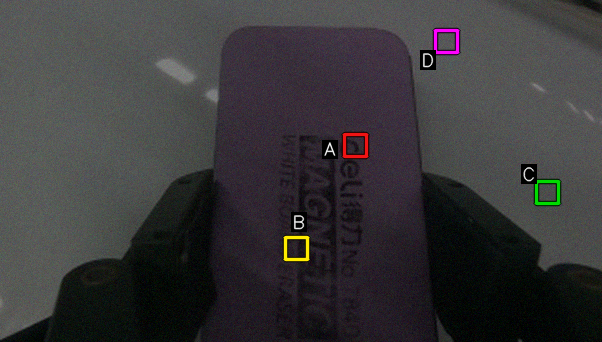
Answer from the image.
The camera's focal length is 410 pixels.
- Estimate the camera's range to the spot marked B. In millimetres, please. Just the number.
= 83
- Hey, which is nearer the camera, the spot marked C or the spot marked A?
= spot marked A
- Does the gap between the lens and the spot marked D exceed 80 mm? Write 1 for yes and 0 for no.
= 1
